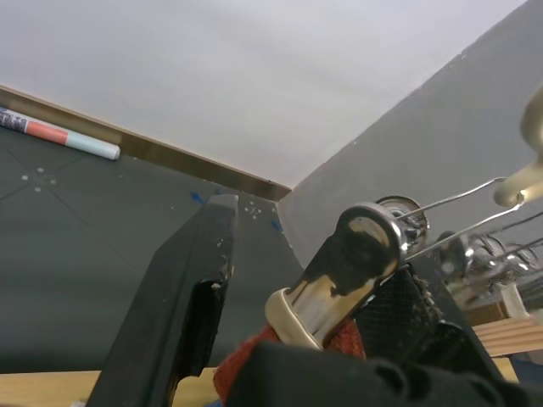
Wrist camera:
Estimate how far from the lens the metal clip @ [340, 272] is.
Its depth is about 7.3 centimeters.
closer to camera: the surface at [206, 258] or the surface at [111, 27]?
That would be the surface at [206, 258].
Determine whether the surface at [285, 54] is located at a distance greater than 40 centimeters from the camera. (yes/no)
yes
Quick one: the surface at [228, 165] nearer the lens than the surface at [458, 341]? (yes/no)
no
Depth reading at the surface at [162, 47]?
Somewhere near 56.9 centimeters.
